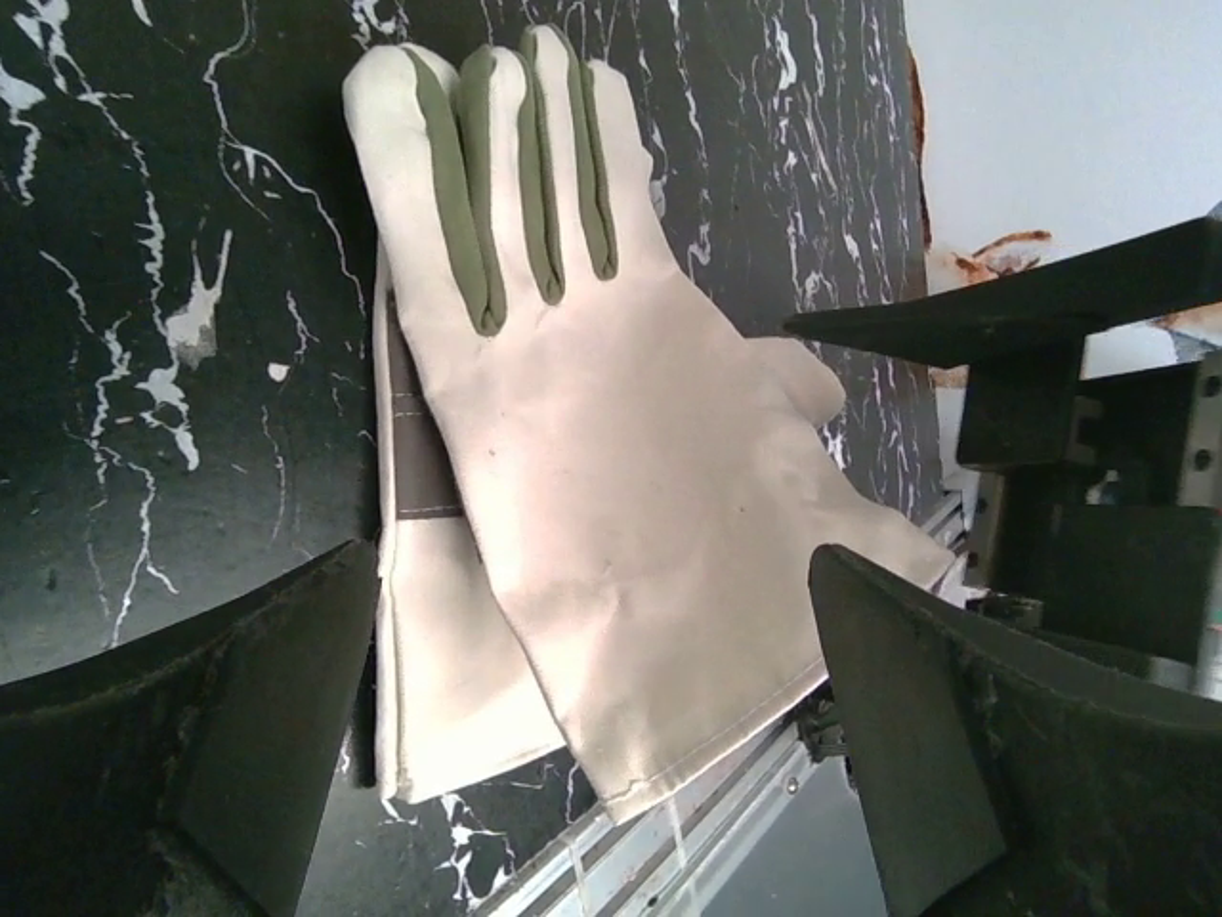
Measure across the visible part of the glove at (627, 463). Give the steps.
True size: about 22.3 cm
Edge pixels: (357, 68), (791, 703)
Size in the image = sqrt((791 - 357)^2 + (703 - 68)^2) = 769 px
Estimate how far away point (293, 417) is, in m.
0.215
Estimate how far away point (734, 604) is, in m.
0.239
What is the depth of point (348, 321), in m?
0.229
